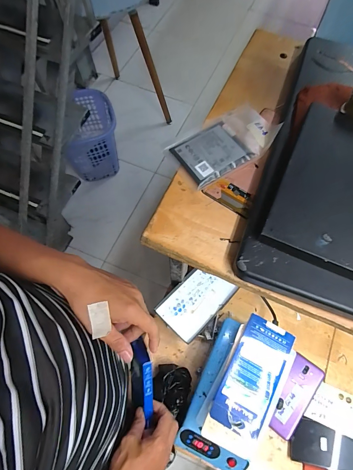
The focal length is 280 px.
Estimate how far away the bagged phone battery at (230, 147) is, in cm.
33.5
